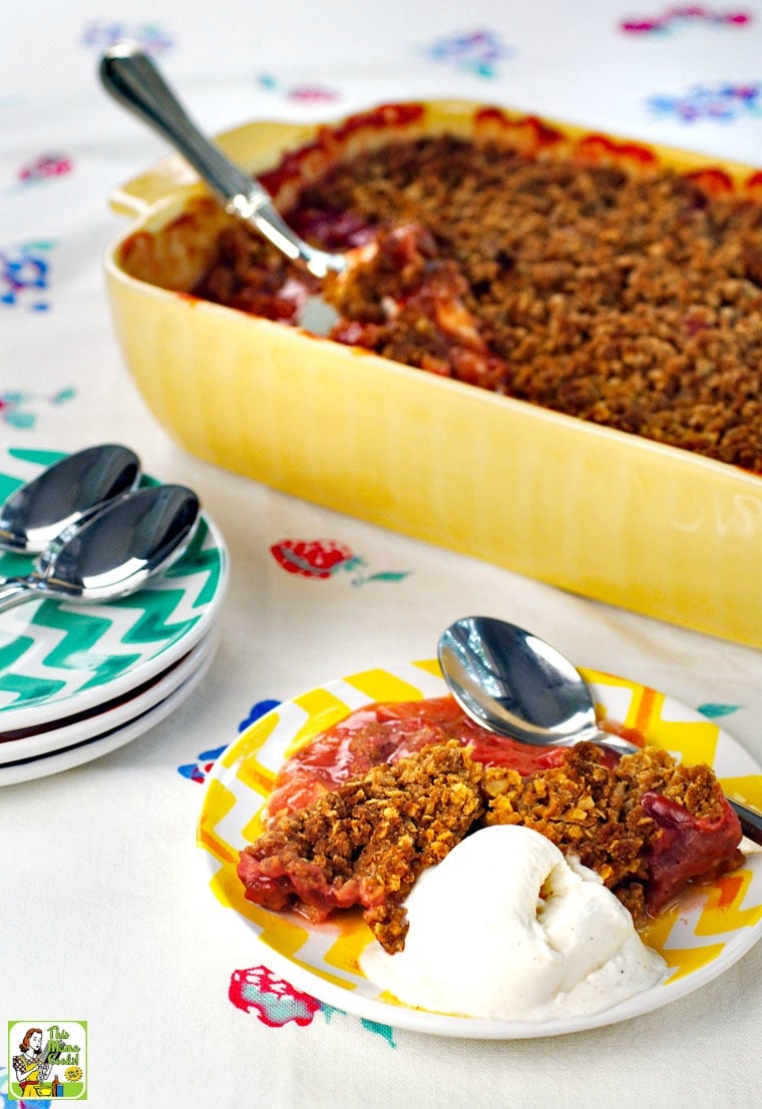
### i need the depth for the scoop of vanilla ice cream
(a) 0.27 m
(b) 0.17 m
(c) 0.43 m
c

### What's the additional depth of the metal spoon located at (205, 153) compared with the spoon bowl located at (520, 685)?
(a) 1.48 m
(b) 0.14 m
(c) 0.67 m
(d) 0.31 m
b

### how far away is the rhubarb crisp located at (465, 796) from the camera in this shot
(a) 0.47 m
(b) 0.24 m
a

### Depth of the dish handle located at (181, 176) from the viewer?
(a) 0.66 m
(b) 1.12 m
a

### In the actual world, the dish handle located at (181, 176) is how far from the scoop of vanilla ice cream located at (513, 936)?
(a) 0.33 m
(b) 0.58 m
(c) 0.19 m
a

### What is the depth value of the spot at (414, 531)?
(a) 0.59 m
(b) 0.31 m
a

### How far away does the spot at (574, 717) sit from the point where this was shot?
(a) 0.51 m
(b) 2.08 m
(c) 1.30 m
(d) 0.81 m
a

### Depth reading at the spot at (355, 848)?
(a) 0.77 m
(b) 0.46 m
b

